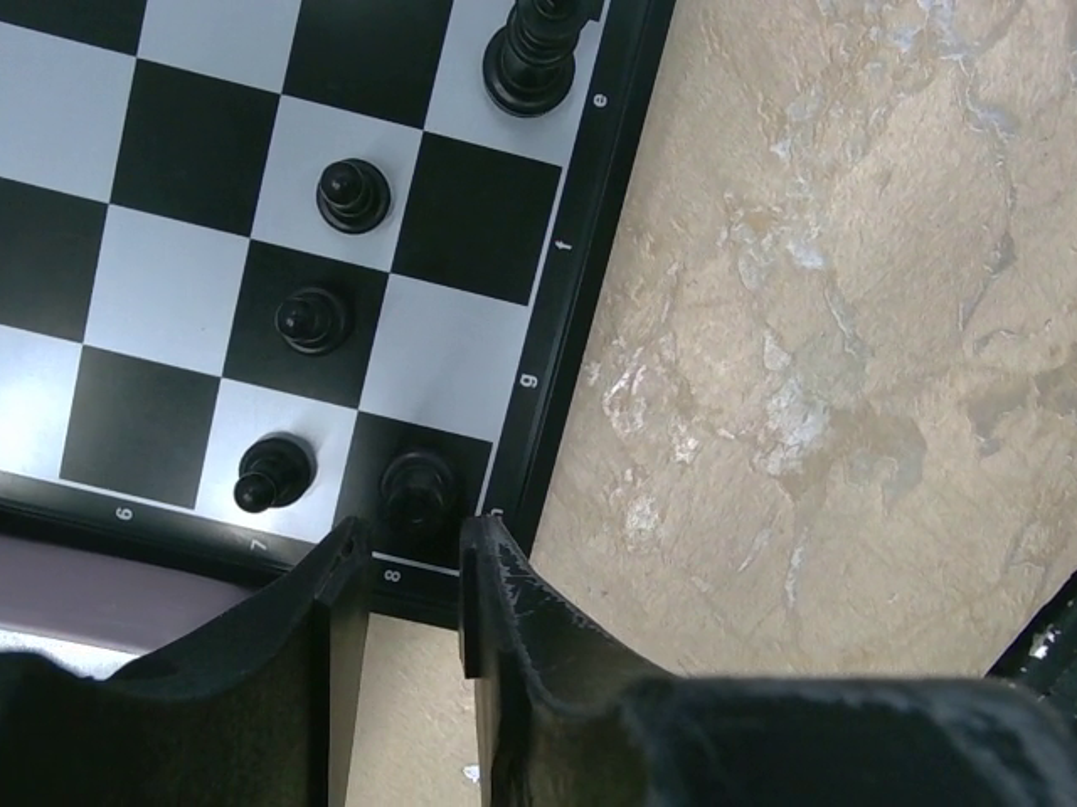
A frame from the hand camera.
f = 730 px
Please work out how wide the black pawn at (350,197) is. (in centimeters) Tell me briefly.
1.6 cm or so.
